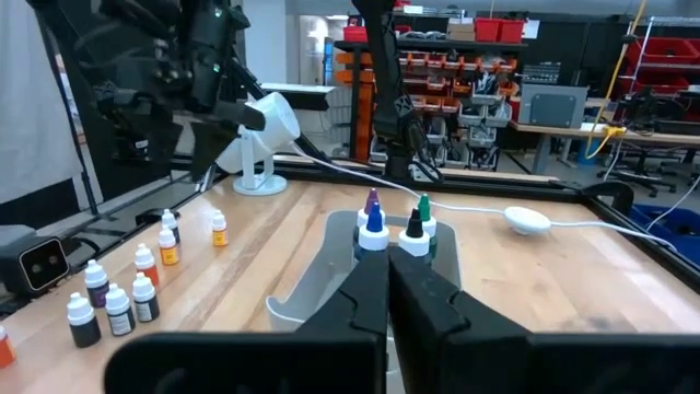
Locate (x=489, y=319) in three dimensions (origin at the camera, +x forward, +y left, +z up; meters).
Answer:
(0.061, -0.024, -0.021)

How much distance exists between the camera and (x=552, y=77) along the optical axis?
325.7 cm

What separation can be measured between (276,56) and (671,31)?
4.121m

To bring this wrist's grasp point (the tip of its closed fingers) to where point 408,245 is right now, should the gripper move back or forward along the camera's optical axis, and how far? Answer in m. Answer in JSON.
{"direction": "forward", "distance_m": 0.196}

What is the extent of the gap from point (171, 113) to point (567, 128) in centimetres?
214.6

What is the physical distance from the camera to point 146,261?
378 mm

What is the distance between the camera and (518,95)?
2.065 m

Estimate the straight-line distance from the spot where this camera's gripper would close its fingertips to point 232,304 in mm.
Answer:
305

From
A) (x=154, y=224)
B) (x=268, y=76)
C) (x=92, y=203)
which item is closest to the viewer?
(x=154, y=224)

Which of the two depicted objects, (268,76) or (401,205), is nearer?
(401,205)

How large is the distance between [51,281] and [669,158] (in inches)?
170.65

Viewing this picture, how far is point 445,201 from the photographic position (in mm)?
664

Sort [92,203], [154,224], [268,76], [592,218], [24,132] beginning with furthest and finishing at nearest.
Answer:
[268,76] > [92,203] > [24,132] > [592,218] > [154,224]

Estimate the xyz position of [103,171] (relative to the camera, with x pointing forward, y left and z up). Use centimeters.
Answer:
(249.8, 175.4, 19.6)

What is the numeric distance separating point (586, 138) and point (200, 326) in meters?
2.230

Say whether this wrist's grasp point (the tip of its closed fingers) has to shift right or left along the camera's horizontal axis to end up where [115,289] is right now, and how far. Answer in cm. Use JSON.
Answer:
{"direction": "left", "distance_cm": 21.9}

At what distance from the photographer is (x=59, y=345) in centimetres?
30.7

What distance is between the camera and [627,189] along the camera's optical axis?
664 mm

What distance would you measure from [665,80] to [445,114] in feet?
8.335

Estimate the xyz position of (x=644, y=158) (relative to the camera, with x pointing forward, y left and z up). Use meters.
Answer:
(3.181, -2.644, 0.368)

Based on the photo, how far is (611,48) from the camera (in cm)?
322.7

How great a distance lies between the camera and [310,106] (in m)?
3.464

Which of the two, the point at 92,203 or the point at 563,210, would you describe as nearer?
the point at 563,210

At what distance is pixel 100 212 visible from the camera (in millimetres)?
2387

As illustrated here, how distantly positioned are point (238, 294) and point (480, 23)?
2.046 meters

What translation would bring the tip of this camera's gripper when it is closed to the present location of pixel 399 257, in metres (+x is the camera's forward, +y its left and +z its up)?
(-0.015, -0.002, 0.003)

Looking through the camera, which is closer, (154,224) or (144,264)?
(144,264)
